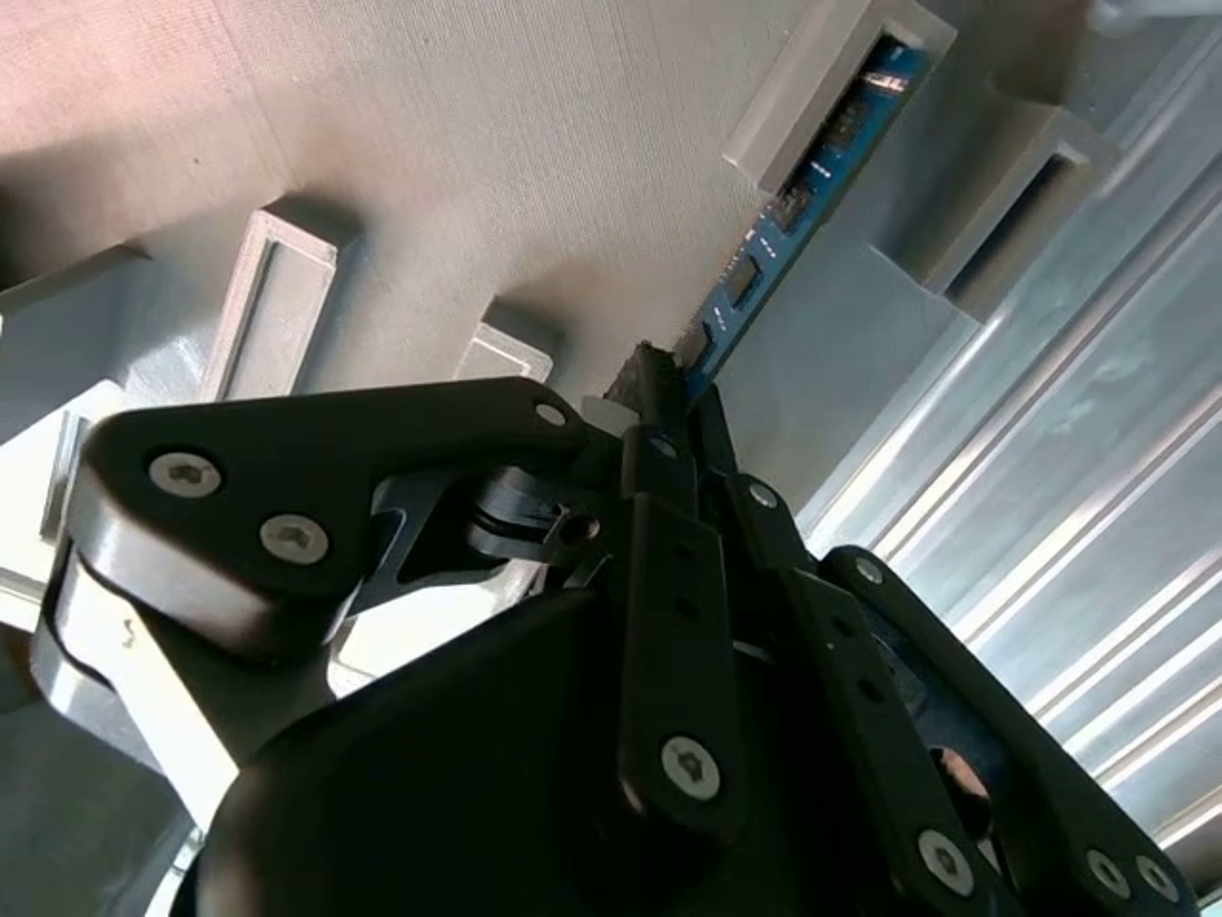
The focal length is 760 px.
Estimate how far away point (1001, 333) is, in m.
0.170
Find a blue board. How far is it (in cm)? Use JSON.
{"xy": [892, 67], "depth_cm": 11.9}
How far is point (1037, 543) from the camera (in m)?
0.199
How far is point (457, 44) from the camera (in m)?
0.140
